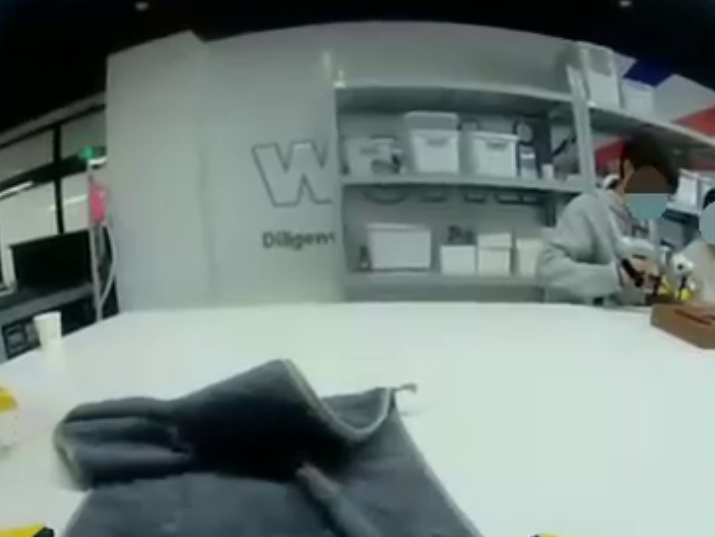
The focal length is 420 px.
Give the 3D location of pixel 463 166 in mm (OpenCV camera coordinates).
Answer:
(611, -590, 2296)

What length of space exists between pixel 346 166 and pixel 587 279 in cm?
155.6

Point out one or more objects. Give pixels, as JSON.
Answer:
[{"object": "table", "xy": [650, 429]}]

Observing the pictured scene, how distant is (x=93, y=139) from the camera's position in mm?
3138

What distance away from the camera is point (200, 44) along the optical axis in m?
2.63

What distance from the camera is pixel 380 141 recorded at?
236.9cm

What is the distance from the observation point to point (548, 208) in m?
2.88

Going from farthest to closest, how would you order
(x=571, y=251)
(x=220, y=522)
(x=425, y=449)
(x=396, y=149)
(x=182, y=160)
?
(x=182, y=160), (x=396, y=149), (x=571, y=251), (x=425, y=449), (x=220, y=522)

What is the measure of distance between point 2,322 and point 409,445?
2.30 metres

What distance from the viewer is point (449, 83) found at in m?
2.20

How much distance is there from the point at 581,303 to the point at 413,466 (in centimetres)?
117.3

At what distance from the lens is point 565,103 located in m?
2.25

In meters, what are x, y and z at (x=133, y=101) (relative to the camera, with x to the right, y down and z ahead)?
(-1.541, -1.309, 2.578)

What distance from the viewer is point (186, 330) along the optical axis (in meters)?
0.95

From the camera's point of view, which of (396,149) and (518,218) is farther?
(518,218)

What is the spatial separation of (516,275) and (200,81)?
8.060ft

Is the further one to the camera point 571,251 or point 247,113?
point 247,113

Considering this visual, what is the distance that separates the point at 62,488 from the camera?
0.28 m
